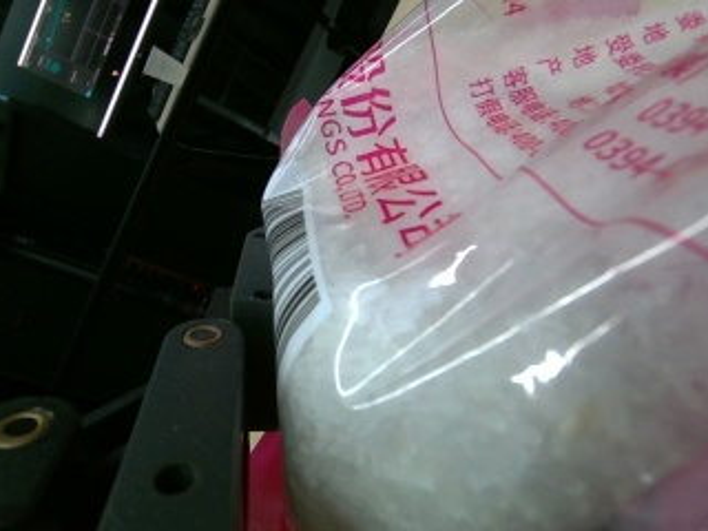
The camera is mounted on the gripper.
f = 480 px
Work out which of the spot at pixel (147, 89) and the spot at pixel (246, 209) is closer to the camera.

The spot at pixel (147, 89).

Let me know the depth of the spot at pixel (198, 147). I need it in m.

1.79 meters.

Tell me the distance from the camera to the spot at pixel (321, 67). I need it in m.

1.71 meters.

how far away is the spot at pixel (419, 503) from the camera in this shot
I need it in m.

0.06 meters.

